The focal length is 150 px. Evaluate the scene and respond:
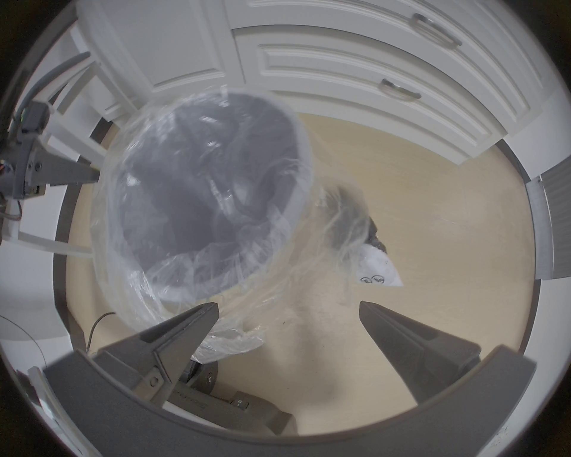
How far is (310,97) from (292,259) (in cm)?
43.7

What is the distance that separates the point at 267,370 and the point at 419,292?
0.423m

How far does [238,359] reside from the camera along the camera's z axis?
28.4 cm

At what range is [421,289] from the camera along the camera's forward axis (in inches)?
12.02

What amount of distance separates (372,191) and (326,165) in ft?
0.451

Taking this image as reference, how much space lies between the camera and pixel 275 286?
32.3cm

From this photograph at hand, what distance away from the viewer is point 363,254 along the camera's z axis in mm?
264

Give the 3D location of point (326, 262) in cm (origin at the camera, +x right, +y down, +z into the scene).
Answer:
(9.2, 7.4, 33.0)

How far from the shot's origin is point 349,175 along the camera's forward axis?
36.9cm

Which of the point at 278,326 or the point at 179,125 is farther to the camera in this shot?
the point at 278,326

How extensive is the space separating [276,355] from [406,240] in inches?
16.35

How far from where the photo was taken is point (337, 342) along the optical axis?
29.1 cm

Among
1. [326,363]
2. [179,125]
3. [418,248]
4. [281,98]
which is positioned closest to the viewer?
[179,125]

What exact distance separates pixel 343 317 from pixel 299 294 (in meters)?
0.113

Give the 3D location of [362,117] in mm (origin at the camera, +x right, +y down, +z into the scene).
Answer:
(229, -332, 370)

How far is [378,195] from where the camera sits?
1.168ft

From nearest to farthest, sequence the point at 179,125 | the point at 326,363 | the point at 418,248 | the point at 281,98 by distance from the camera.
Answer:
the point at 179,125
the point at 326,363
the point at 418,248
the point at 281,98

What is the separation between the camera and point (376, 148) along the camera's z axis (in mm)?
382

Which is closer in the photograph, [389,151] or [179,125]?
[179,125]

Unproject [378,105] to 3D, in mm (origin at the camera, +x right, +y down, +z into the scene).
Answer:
(249, -330, 306)

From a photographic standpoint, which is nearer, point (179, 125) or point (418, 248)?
point (179, 125)

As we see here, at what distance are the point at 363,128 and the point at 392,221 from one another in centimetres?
30.0

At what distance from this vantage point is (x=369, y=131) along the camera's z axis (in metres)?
0.394
